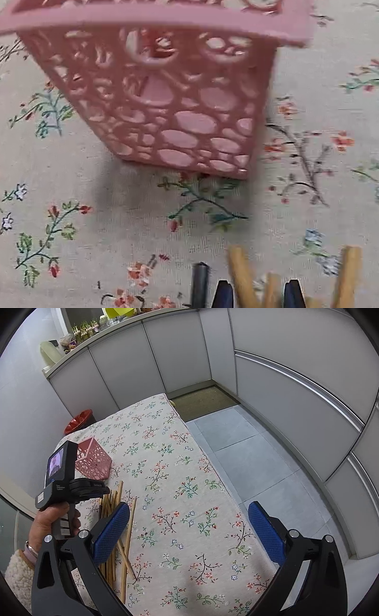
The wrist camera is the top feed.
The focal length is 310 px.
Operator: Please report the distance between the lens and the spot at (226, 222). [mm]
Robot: roughly 136 mm
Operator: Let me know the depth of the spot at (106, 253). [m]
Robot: roughly 0.137 m
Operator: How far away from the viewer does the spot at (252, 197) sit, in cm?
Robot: roughly 13.8 cm
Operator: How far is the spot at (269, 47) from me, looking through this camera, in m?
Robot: roughly 0.059 m
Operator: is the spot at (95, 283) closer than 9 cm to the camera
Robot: no
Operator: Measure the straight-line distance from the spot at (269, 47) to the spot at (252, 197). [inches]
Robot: roughly 3.6 in
